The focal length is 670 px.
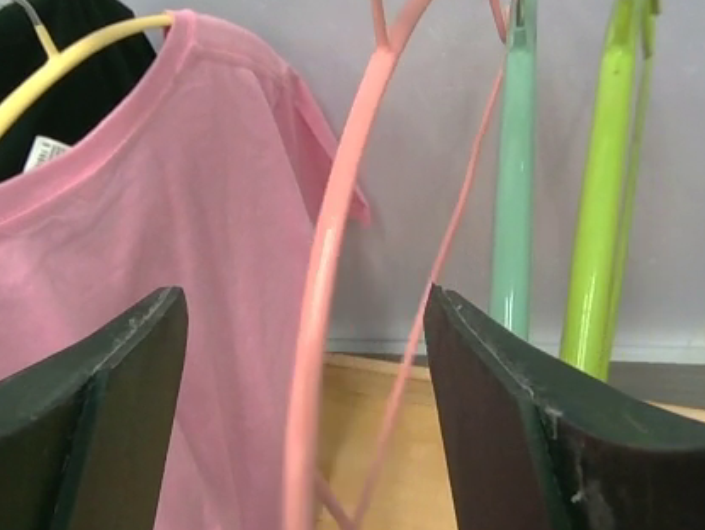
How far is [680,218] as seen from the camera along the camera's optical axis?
616 mm

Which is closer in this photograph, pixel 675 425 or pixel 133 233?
pixel 675 425

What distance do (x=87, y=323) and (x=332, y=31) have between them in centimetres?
31.6

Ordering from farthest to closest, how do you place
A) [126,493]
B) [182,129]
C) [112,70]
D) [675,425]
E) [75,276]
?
[112,70] > [182,129] > [75,276] > [126,493] > [675,425]

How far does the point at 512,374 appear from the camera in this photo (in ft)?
0.312

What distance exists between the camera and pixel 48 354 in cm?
31.2

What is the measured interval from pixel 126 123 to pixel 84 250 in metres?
0.075

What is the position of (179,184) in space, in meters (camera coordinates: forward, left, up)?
(0.415, 0.110, 0.051)

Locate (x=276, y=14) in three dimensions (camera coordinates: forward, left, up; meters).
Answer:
(0.529, 0.062, 0.204)

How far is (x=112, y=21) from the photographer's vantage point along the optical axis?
1.514 ft

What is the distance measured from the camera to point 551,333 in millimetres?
759

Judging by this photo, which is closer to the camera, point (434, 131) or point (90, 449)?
point (90, 449)

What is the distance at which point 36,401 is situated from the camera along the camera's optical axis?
82mm

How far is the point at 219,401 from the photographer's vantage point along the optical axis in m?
0.483

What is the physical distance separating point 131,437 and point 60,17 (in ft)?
1.313

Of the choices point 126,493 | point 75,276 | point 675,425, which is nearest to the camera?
point 675,425

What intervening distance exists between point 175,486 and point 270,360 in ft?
0.517

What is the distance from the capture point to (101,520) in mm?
93

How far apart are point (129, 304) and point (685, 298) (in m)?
0.554

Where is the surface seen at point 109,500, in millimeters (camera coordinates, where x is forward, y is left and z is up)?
(96, 35, -34)

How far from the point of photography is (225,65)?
44.5cm

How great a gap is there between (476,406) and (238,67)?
40.0cm

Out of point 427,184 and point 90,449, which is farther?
point 427,184
